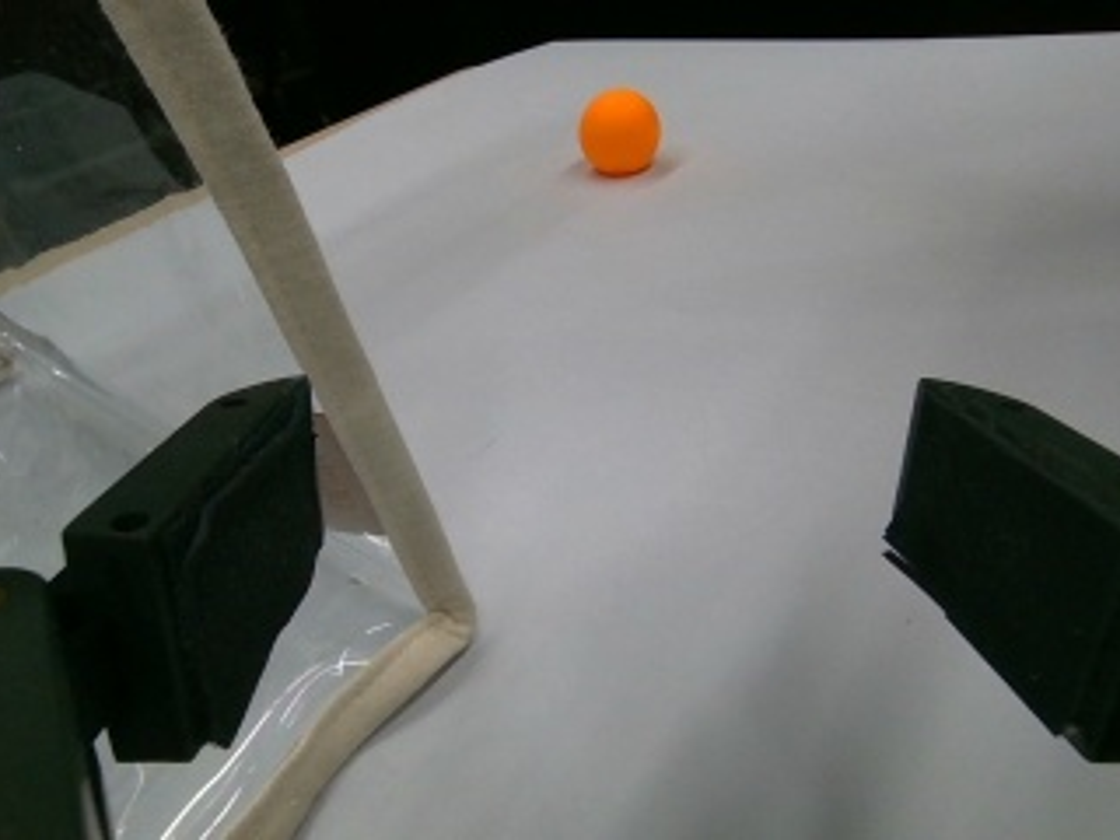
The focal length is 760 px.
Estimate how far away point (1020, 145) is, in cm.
35.3
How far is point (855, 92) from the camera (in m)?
0.439
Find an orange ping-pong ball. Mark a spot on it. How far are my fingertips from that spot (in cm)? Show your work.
Where the fingertips would meet: pixel (621, 470), depth ≈ 11.4 cm
Orange ping-pong ball: pixel (621, 117), depth ≈ 35.9 cm
Forward = object depth - fingertip depth = 35.9 - 11.4 = 24.5 cm
Right of the fingertips ≈ 2.1 cm
Down from the fingertips ≈ -15.1 cm
Total distance = √(forward² + right² + down²) = √(24.5² + 2.1² + (-15.1)²) = 28.9 cm
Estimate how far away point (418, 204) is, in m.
0.383
